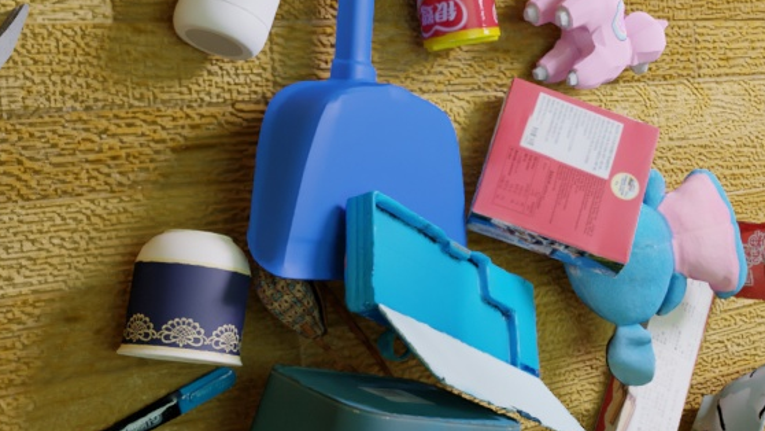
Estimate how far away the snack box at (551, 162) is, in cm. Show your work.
Edges: (488, 149), (643, 200)
Real span ≈ 14.4 cm
Apparent span = √((643 − 488)² + (200 − 149)²) = 163 px
Focal length ≈ 1260 px
Distance from the camera = focal length × real span / apparent span = 1260 × 14.4 / 163 = 111.3 cm
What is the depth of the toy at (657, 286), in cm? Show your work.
Edges: (737, 223), (606, 356)
Real span ≈ 17.6 cm
Apparent span = √((737 − 606)² + (356 − 223)²) = 187 px
Distance from the camera = focal length × real span / apparent span = 1260 × 17.6 / 187 = 118.6 cm
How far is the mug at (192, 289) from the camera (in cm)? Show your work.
Edges: (197, 229), (182, 362)
Real span ≈ 9.7 cm
Apparent span = √((197 − 182)² + (362 − 229)²) = 134 px
Distance from the camera = focal length × real span / apparent span = 1260 × 9.7 / 134 = 91.2 cm
